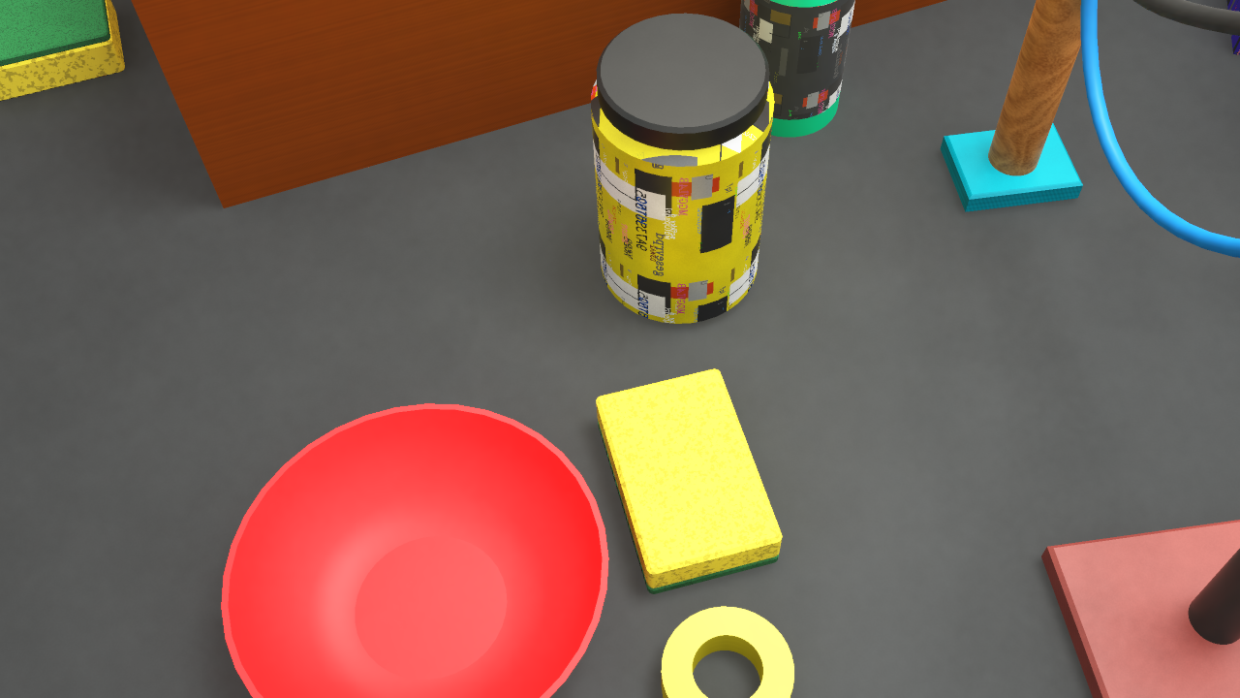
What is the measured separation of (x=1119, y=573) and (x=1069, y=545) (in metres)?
0.025

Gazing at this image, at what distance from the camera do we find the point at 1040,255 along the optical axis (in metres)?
0.701

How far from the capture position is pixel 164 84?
803 millimetres

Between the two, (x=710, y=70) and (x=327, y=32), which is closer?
(x=710, y=70)

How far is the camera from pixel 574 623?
0.550m

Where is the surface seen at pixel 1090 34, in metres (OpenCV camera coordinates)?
(0.234, -0.156, 0.605)

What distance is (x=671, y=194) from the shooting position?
0.586 meters

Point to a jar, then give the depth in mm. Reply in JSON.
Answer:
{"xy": [681, 165], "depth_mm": 570}

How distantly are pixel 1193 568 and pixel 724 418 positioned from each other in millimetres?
231

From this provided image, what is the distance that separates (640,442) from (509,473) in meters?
0.067

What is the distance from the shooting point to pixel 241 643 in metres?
0.535

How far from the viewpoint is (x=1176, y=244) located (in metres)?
0.702

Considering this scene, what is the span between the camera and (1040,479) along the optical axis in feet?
2.028

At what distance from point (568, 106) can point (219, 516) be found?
0.334 m

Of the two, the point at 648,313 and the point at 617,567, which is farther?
the point at 648,313

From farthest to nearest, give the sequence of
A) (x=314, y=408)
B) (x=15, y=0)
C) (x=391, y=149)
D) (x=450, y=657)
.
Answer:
(x=15, y=0)
(x=391, y=149)
(x=314, y=408)
(x=450, y=657)

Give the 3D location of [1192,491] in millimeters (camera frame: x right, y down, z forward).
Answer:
(288, 72, 612)

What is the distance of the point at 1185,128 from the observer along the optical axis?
2.475 feet
